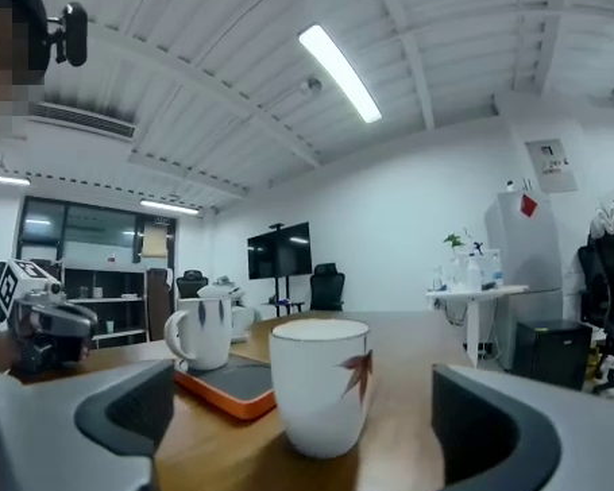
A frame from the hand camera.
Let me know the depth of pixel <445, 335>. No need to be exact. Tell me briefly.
Pixel <445, 335> is at a depth of 0.4 m.
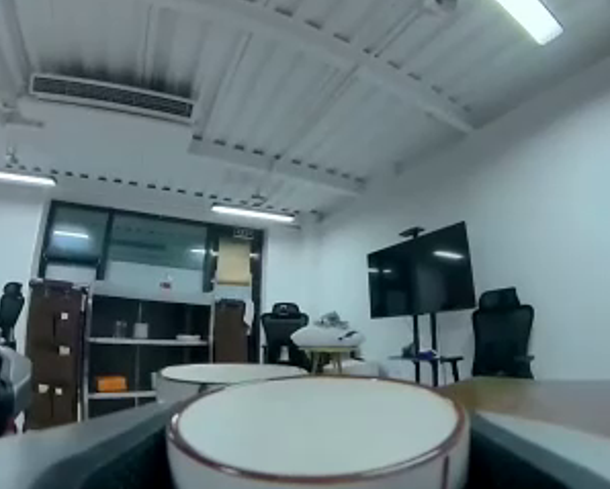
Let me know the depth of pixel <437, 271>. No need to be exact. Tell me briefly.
Pixel <437, 271> is at a depth of 2.5 m.
